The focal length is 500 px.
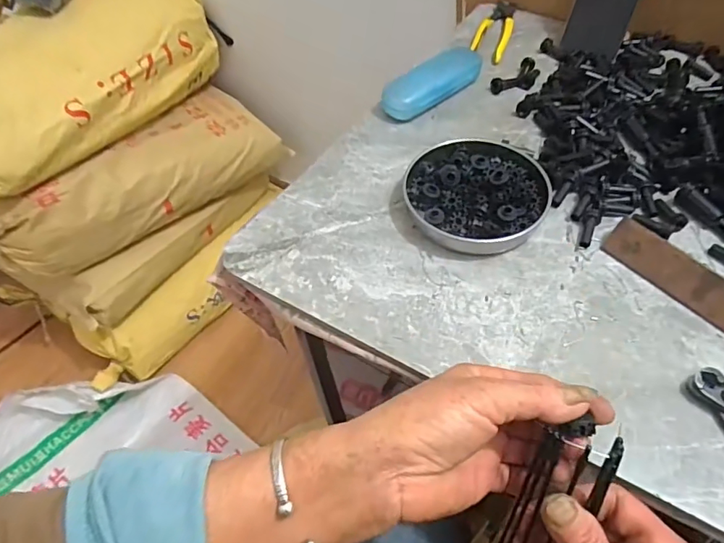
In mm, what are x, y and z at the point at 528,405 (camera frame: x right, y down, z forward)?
(85, 68, 244)

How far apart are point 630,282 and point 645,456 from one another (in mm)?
156

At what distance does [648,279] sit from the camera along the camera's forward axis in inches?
16.74

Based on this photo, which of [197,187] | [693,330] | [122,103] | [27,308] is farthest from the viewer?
[27,308]

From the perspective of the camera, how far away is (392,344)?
408mm

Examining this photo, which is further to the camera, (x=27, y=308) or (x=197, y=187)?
(x=27, y=308)

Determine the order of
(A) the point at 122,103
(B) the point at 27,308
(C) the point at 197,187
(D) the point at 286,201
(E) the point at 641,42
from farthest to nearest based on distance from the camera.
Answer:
(B) the point at 27,308
(C) the point at 197,187
(A) the point at 122,103
(E) the point at 641,42
(D) the point at 286,201

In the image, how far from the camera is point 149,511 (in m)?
0.24

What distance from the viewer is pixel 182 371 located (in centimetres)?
130.1

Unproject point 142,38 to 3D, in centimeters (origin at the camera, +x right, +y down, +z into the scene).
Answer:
(-43.8, -47.1, 105.7)

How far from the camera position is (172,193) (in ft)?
3.75

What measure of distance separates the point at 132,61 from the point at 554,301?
980 millimetres

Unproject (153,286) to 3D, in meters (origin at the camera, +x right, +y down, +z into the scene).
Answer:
(-0.475, 0.034, 1.200)

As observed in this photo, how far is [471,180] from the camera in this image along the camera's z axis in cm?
48.8

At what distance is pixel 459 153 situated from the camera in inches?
20.15

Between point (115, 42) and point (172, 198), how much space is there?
31.9cm

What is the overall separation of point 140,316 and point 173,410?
238mm

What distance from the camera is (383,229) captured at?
0.49 metres

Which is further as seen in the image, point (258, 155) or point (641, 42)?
point (258, 155)

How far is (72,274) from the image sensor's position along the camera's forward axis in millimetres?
1081

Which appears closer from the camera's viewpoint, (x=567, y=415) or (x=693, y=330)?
(x=567, y=415)

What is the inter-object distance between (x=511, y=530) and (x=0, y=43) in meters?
1.23

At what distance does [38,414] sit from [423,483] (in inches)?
50.97
